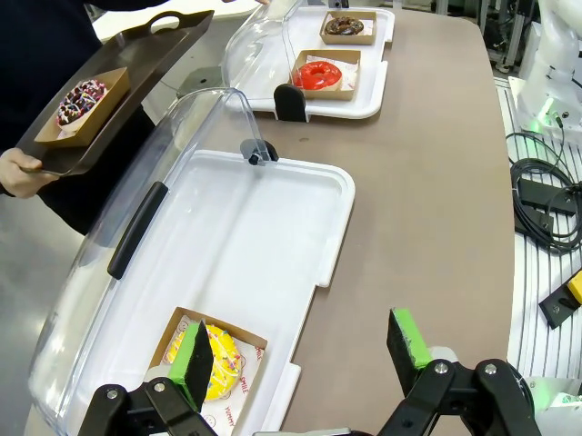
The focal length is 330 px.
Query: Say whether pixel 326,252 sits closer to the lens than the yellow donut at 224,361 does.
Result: no
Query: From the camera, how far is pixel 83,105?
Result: That's 36.9 centimetres.
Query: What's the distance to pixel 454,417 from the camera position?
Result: The depth is 30.1 centimetres.
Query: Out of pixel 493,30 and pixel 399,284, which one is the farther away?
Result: Pixel 493,30 is further away.
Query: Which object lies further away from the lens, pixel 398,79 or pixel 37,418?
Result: I'd go with pixel 398,79.
